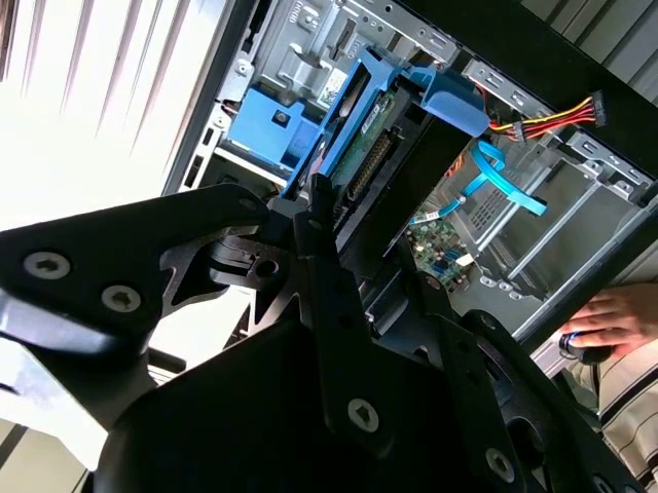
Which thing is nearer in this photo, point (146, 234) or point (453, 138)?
point (146, 234)

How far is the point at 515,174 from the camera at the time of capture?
358 mm

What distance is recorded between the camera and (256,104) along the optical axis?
267mm

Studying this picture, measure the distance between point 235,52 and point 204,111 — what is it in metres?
0.043

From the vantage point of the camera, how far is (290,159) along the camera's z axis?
0.957 ft

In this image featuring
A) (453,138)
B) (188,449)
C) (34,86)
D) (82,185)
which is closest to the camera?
(188,449)

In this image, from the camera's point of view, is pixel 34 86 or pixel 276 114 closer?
pixel 276 114

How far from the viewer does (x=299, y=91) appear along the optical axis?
0.272 metres

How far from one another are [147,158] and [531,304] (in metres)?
0.436

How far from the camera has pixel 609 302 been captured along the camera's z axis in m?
0.545

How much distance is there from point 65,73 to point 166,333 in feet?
0.938

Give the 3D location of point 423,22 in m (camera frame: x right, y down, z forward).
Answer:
(0.058, -0.137, 0.248)

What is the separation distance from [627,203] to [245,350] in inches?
15.03

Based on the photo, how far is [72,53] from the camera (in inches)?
15.87

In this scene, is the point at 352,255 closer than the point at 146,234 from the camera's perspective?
No

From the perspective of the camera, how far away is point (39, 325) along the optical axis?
0.205 ft

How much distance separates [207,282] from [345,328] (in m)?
0.042

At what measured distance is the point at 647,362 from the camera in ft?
2.078

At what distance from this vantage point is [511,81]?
265 millimetres

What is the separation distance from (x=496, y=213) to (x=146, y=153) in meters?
0.375

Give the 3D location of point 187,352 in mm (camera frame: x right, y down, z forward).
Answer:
(-138, 107, 398)

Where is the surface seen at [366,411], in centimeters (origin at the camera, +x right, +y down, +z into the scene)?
(0.6, 2.8, 6.8)

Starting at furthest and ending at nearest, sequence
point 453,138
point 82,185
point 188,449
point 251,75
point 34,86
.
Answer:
point 82,185 → point 34,86 → point 251,75 → point 453,138 → point 188,449
